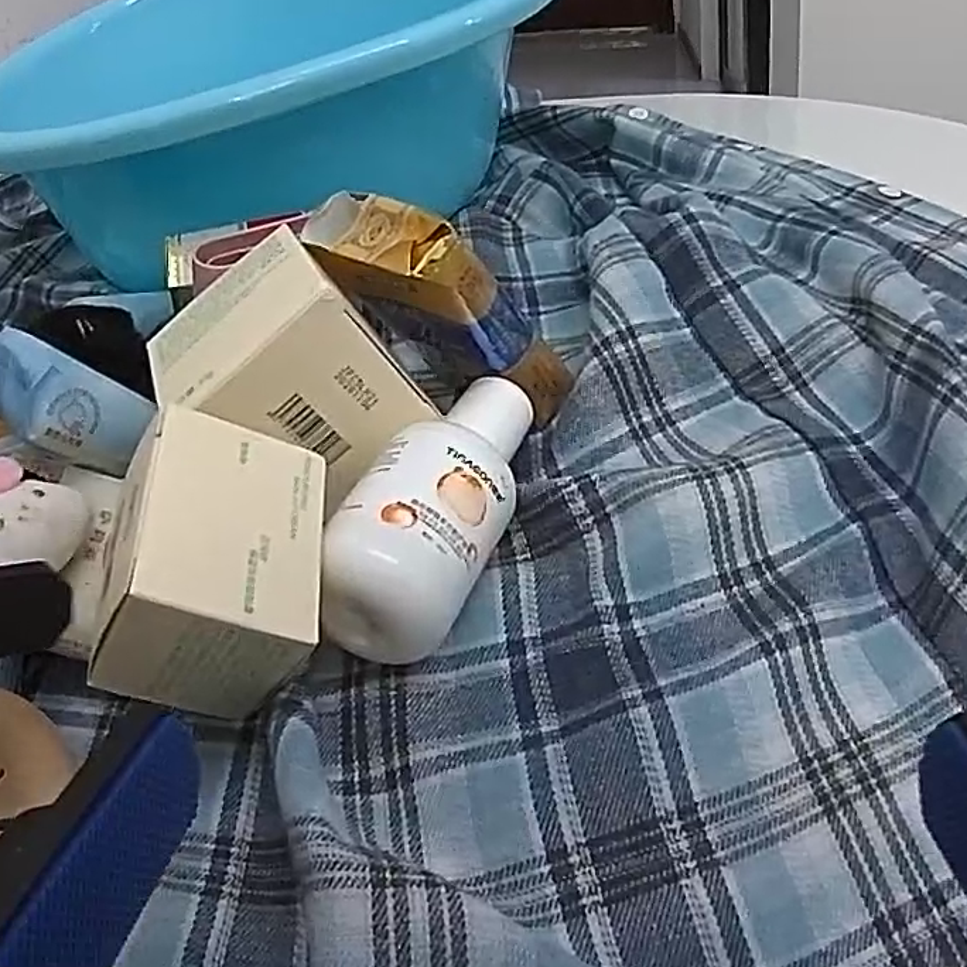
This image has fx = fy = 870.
The breadth of the white lotion bottle is about 37 mm.
